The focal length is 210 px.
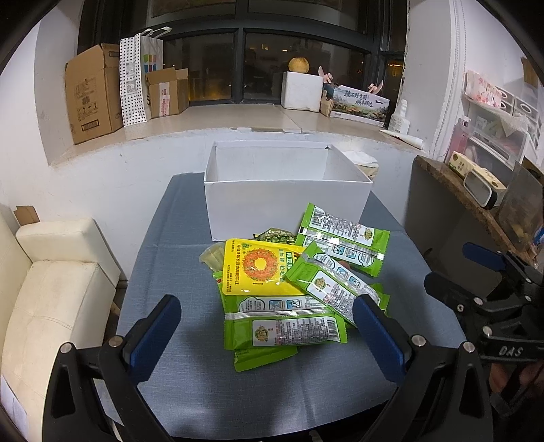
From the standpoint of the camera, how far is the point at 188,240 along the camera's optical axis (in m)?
0.362

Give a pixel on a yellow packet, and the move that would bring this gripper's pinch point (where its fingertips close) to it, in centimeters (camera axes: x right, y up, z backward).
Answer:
[258, 269], offset (-1.2, -1.1, -15.0)

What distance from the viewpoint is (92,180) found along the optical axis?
49.6 centimetres

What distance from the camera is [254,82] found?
841 mm

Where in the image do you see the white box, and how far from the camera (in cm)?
(286, 194), 31.8 cm

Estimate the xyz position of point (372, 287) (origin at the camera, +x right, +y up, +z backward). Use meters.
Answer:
(0.165, -0.082, -0.294)

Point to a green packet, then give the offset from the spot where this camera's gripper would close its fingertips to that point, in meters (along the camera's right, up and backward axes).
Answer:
(286, 332), offset (0.021, -0.076, -0.090)

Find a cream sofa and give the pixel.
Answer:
(51, 289)

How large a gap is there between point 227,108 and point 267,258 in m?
0.758

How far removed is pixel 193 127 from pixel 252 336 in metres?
0.542

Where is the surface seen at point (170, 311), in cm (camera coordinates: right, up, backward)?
(-4.9, -3.9, -9.3)

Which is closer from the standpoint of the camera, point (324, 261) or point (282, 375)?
point (282, 375)

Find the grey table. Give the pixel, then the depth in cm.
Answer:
[163, 258], 32.6 cm

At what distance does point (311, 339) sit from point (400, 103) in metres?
0.964

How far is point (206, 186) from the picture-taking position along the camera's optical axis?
289mm

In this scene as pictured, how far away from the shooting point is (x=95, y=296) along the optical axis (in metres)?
0.554

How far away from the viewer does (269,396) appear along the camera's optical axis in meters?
0.188

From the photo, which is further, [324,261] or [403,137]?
[403,137]

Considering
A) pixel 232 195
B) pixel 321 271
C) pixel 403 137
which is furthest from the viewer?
pixel 403 137

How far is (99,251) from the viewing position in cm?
62.2

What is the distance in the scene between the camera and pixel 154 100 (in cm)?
62.1

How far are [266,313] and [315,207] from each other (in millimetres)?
176
